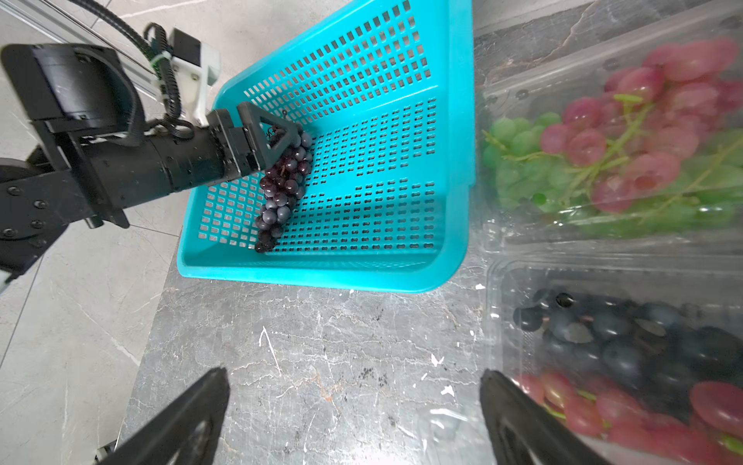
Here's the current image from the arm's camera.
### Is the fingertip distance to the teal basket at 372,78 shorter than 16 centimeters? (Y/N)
N

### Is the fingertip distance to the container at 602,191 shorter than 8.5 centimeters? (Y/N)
N

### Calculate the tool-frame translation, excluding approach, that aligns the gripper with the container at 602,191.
right: 14.2 centimeters, up: 4.0 centimeters

